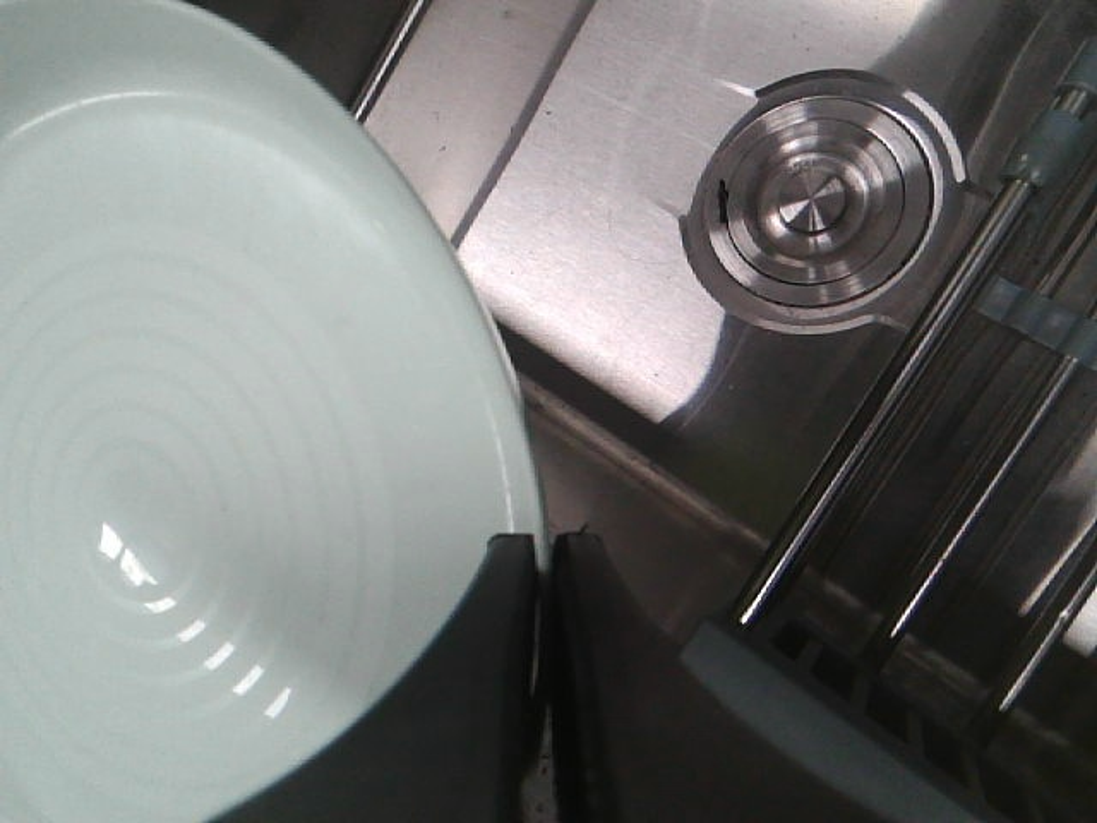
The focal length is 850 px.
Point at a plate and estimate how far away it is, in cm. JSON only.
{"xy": [264, 450], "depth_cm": 14.1}
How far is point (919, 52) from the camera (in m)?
0.434
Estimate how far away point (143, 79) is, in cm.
14.2
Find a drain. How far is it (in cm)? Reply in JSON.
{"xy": [816, 198], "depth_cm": 45.0}
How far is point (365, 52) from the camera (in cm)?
50.6
